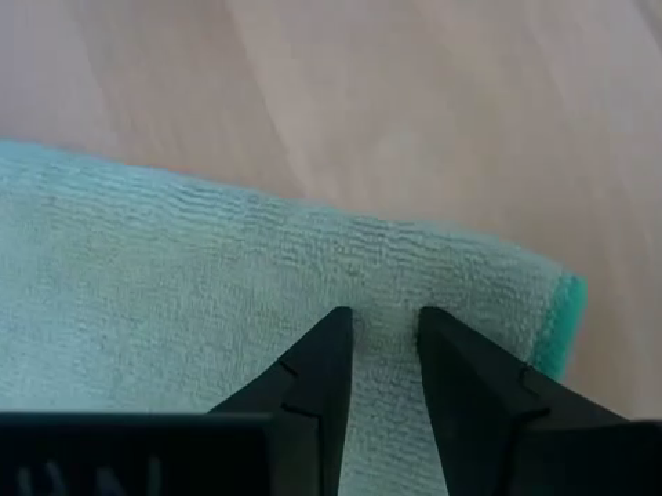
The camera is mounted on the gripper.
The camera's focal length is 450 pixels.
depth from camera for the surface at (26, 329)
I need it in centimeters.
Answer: Roughly 13.5 centimeters.
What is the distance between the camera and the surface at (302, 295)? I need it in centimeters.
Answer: It's roughly 11.5 centimeters from the lens.
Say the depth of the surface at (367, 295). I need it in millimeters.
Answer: Its depth is about 111 millimeters.
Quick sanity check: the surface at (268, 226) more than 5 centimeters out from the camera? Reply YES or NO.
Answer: YES
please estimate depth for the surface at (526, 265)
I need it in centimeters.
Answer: About 10.0 centimeters.
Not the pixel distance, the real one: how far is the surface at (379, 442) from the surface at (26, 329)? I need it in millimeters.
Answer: That's roughly 108 millimeters.
